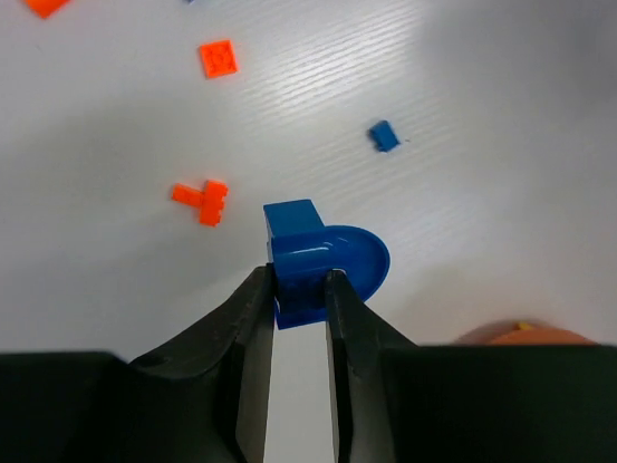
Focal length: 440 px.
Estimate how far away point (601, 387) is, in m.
0.032
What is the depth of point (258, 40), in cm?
22.7
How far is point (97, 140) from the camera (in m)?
0.222
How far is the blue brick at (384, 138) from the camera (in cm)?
23.5
